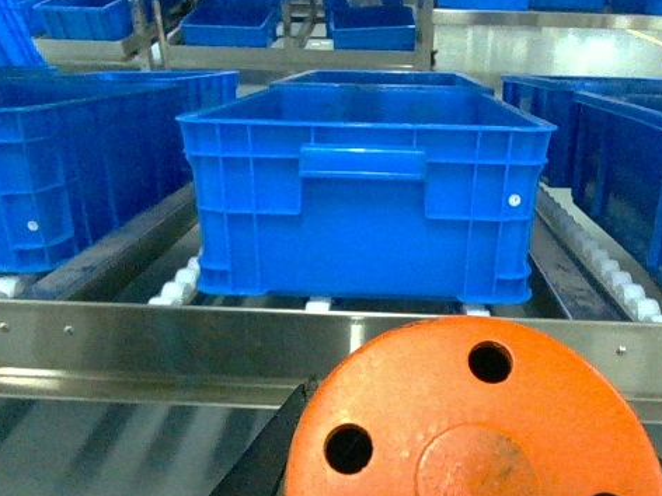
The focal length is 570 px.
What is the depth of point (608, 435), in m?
0.067
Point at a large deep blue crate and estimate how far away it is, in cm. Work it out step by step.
Location: (368, 191)
Opposite edges: (196, 185), (533, 197)
Span in the image = √((533 - 196)² + (197 - 185)²) = 337 px
Physical span ≈ 29.0 cm
Depth = focal length × physical span / span in the image = 570 × 29.0 / 337 = 49.1 cm
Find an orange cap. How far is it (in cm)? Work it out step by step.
Location: (467, 460)
Opposite edges: (289, 456), (655, 456)
Span in the image = 655 - 289 = 366 px
Physical span ≈ 4.4 cm
Depth = focal length × physical span / span in the image = 570 × 4.4 / 366 = 6.9 cm
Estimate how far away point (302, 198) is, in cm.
48.2
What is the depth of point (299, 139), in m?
0.459
